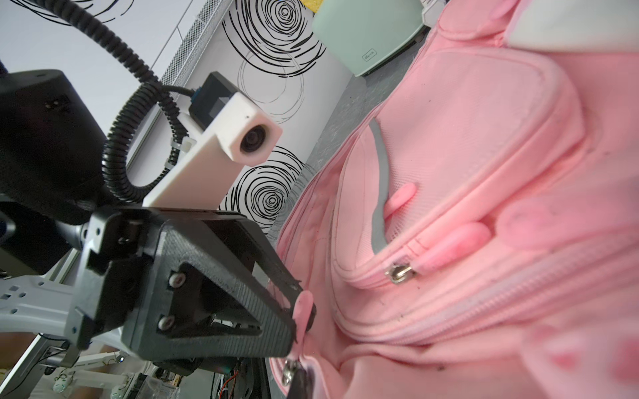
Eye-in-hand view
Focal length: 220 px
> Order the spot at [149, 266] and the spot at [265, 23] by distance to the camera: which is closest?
the spot at [149, 266]
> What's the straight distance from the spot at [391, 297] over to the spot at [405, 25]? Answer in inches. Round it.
16 inches
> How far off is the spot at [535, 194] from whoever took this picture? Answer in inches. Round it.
3 inches
